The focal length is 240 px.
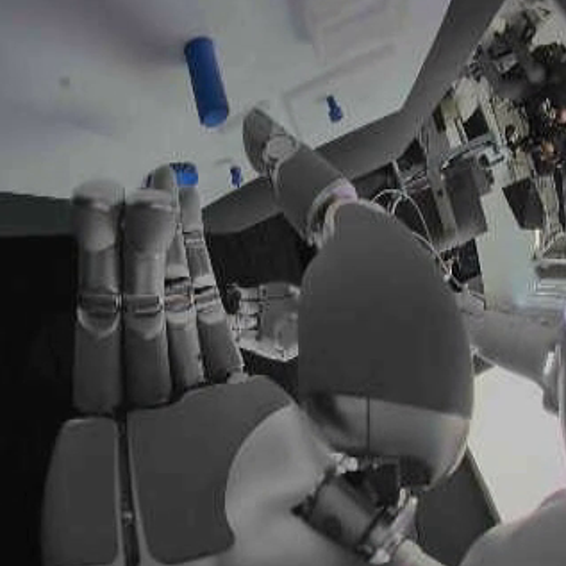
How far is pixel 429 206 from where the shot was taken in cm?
121.9

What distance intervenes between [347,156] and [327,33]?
0.347 meters

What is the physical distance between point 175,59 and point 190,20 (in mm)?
25

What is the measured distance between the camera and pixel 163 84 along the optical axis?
11.7 cm

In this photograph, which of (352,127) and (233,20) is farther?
(352,127)

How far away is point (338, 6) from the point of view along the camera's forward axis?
0.110 metres

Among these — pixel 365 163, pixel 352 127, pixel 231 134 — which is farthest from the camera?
pixel 365 163

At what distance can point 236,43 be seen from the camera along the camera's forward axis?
11.4cm

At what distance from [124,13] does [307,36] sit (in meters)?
0.119

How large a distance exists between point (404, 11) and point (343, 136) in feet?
0.745

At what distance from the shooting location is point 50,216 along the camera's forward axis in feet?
0.612

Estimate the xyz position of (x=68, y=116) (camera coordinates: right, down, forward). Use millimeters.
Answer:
(-133, -80, 95)

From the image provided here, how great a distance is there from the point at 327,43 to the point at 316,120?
0.113 meters

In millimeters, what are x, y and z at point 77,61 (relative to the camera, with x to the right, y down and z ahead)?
(-102, -87, 69)

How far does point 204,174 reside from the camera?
0.277 m

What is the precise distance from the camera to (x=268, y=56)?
0.136 metres

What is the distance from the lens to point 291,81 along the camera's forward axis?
171mm

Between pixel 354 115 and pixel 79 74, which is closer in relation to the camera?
pixel 79 74

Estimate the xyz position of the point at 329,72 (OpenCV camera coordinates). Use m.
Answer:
(0.045, -0.143, 0.174)

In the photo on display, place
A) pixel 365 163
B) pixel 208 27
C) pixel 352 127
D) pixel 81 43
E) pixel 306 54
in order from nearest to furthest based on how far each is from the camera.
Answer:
pixel 81 43
pixel 208 27
pixel 306 54
pixel 352 127
pixel 365 163

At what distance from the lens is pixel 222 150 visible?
240mm

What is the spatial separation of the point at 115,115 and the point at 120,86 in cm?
2.5
